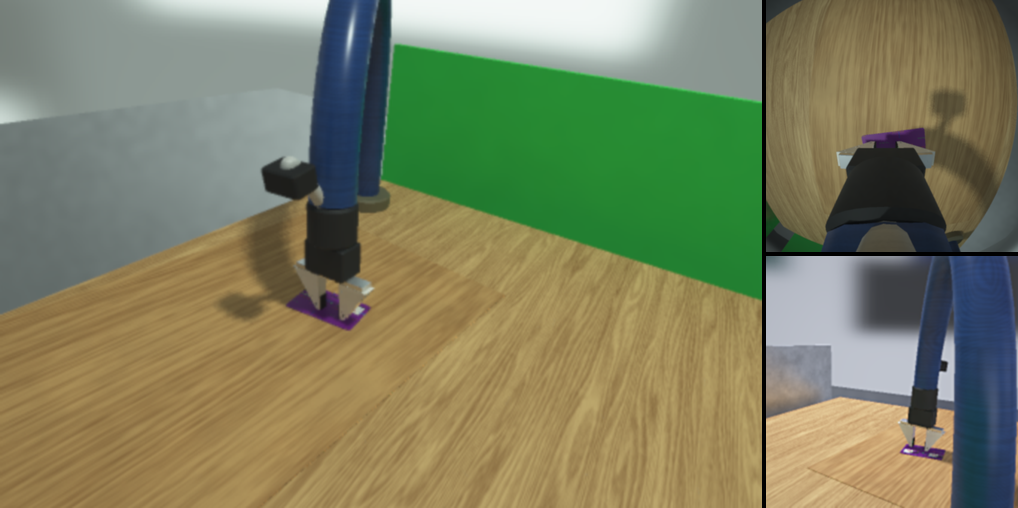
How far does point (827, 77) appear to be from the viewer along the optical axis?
0.151 meters

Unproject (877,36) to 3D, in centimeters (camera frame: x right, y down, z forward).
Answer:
(-1.9, -12.5, 14.0)

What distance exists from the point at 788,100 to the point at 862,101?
0.141 meters

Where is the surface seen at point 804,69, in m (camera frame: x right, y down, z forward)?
(-0.139, -0.091, 0.149)

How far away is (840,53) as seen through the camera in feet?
0.475

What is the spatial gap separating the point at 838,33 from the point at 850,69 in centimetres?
6.7

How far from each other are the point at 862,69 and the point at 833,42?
71 millimetres

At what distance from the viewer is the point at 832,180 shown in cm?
18.1

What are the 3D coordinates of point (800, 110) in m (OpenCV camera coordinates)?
(-0.147, -0.024, 0.161)

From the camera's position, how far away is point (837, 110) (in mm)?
160

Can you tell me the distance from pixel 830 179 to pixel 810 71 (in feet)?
0.595

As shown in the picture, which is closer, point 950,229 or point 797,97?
point 797,97

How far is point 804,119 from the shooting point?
164mm

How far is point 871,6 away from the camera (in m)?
0.128

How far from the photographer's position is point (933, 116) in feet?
0.523

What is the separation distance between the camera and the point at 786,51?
0.461 feet

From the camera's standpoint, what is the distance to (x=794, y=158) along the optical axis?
0.178 meters

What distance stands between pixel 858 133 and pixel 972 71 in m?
0.192

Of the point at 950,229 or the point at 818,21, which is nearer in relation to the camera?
the point at 818,21

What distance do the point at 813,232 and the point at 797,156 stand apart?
293 millimetres
